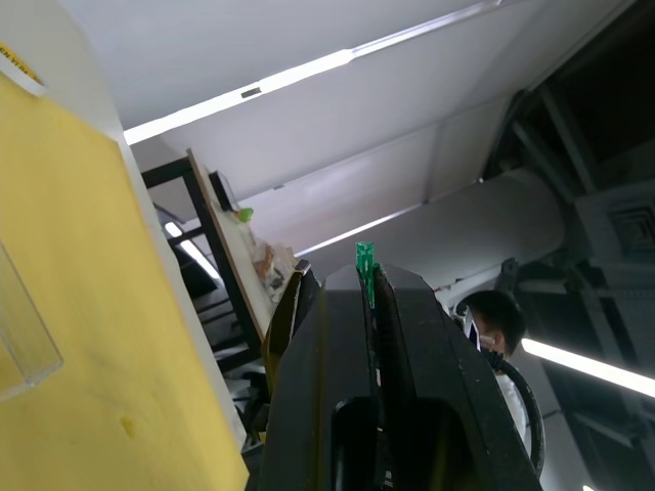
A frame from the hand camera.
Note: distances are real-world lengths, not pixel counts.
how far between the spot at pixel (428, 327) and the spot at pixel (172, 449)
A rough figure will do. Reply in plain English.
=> distance from the spot at pixel (428, 327) to the spot at pixel (172, 449) is roughly 40 cm
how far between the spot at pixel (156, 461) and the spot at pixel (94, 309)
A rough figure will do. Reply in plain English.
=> distance from the spot at pixel (156, 461) to the spot at pixel (94, 309) is roughly 14 cm
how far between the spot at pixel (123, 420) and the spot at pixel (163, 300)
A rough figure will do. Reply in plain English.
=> distance from the spot at pixel (123, 420) to the spot at pixel (163, 300) is roughly 24 cm
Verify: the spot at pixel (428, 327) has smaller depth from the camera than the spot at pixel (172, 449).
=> yes
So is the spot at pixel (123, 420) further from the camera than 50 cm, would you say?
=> no
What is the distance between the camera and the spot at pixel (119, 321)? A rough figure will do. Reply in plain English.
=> The photo places the spot at pixel (119, 321) at a depth of 39 cm.
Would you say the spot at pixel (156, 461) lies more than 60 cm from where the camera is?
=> no
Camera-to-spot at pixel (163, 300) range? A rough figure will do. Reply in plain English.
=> In this image, the depth of the spot at pixel (163, 300) is roughly 54 cm.
